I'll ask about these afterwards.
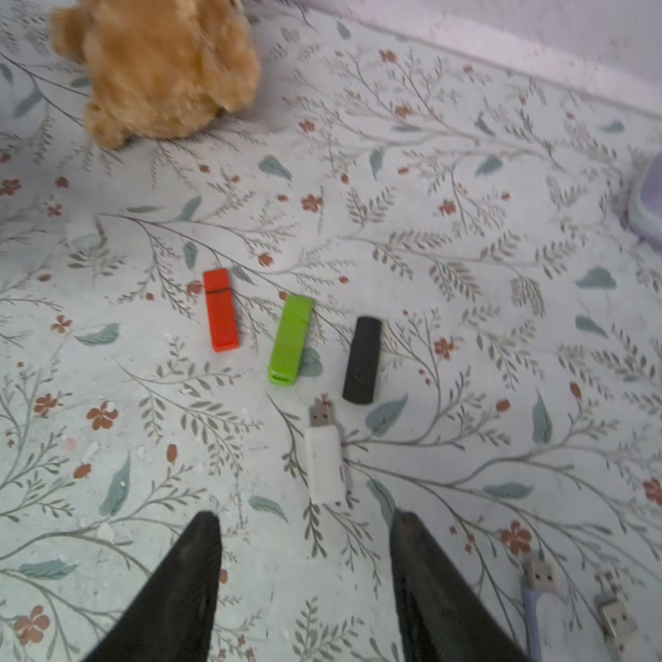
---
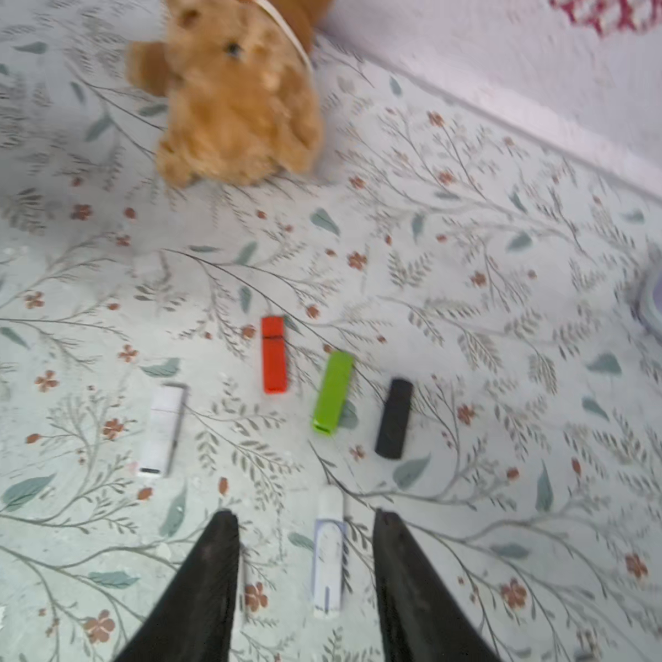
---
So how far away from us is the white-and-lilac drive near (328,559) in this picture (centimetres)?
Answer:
22.7
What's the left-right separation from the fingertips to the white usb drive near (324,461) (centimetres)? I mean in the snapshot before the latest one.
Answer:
0.9 right
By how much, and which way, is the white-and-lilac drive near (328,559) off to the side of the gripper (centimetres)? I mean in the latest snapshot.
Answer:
1.3 right
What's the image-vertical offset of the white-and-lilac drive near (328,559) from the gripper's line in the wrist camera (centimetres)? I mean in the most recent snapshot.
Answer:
13.4 down
